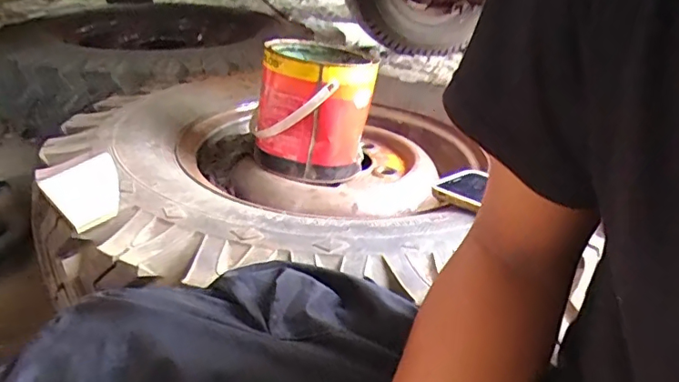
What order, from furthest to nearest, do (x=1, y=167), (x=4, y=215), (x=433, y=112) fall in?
(x=1, y=167) → (x=433, y=112) → (x=4, y=215)

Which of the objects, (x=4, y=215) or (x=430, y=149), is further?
(x=430, y=149)

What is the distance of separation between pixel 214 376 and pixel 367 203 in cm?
35.7

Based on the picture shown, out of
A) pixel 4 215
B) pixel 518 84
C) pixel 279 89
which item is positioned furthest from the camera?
pixel 4 215

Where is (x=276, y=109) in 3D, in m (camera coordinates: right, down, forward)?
(-0.077, -0.099, 0.661)

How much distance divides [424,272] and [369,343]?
118 mm

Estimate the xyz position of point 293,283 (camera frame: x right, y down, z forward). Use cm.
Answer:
(-3.6, 7.2, 42.6)

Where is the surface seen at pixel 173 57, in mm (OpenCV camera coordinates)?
(-304, -244, 1001)

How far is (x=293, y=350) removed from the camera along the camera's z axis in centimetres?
39.2

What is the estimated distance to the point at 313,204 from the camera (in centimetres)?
66.9

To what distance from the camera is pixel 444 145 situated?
35.90 inches

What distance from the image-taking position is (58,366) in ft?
1.198

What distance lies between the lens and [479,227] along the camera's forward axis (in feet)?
1.271

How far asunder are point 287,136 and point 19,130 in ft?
2.242

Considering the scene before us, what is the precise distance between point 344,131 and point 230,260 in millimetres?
254

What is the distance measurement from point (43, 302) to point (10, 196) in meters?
0.157

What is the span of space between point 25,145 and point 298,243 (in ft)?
2.753

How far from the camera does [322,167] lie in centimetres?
69.8

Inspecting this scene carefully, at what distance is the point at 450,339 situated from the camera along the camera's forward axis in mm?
346

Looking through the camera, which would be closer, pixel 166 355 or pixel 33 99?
pixel 166 355

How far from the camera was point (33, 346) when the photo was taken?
37.8 cm

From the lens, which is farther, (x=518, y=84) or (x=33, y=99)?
(x=33, y=99)

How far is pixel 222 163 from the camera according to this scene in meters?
0.759
